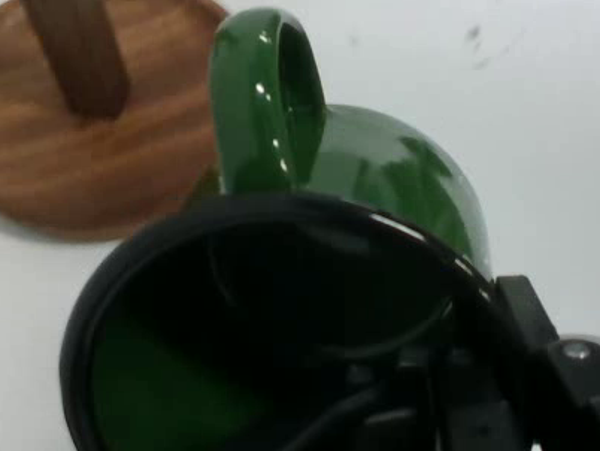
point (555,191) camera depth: 417 millimetres
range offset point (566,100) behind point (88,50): 72 millimetres
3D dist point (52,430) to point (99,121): 137 millimetres
